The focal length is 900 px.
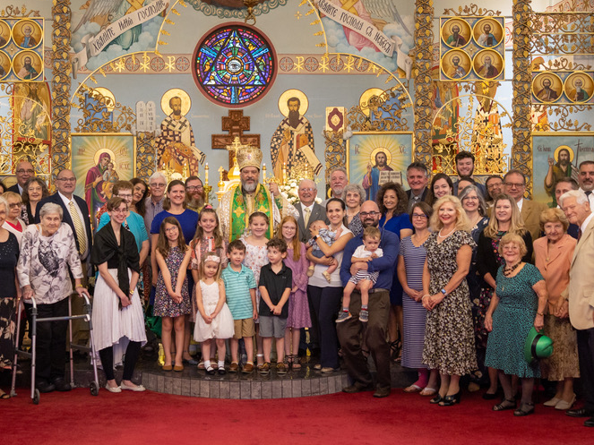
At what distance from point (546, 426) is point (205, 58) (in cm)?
749

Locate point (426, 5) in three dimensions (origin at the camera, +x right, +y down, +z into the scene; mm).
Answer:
(1764, -2962, 12408)

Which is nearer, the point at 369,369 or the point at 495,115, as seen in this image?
the point at 369,369

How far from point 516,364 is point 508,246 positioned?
0.93 m

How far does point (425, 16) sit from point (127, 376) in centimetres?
691

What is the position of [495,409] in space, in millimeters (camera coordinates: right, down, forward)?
(1573, 1494, 7409)

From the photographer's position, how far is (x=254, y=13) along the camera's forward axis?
1261 centimetres

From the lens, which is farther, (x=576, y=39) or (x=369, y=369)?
(x=576, y=39)

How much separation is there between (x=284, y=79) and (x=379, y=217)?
5.02 meters

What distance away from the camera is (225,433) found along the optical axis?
21.4ft

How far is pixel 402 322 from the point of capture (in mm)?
8245

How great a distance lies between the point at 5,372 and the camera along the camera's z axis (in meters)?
8.21

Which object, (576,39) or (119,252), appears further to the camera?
(576,39)

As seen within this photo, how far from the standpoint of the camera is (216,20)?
1253cm

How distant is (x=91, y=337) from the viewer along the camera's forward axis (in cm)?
777

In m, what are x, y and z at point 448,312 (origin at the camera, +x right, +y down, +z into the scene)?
(1.25, 0.74, 7.62)

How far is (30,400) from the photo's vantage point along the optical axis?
7.49 m

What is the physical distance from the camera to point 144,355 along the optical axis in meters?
8.99

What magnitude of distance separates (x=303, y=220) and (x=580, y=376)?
10.00ft

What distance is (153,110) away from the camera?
12.4m

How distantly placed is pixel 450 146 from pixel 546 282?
5.29 metres
